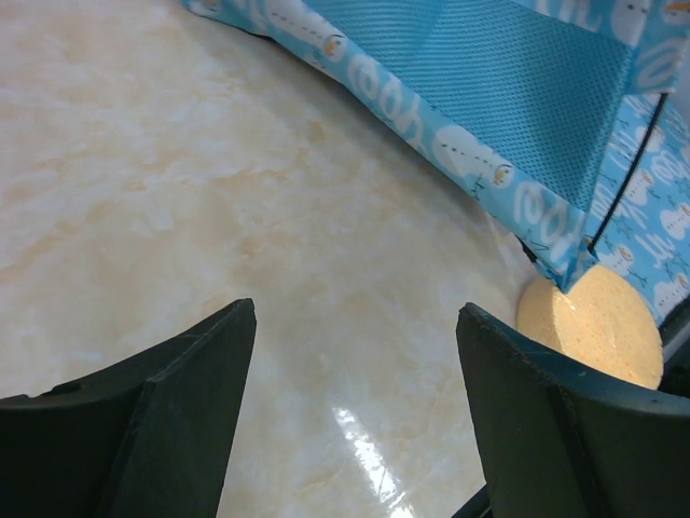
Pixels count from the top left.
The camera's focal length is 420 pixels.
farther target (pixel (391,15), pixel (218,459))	Pixel (391,15)
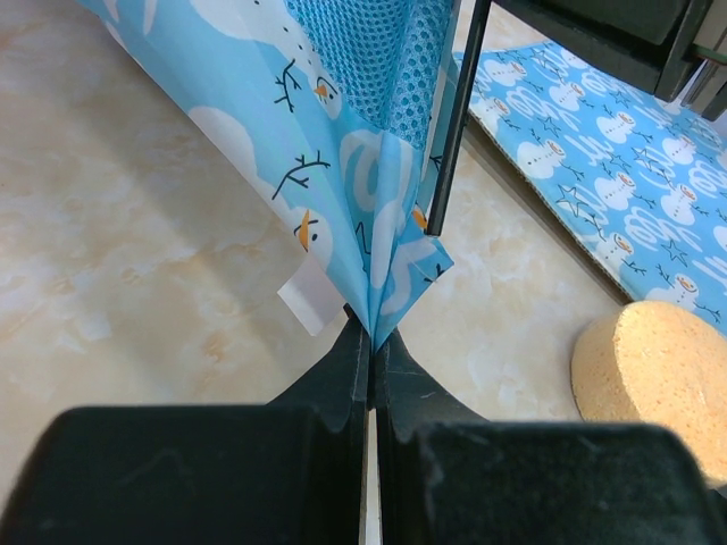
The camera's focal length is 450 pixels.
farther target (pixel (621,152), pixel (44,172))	Pixel (621,152)
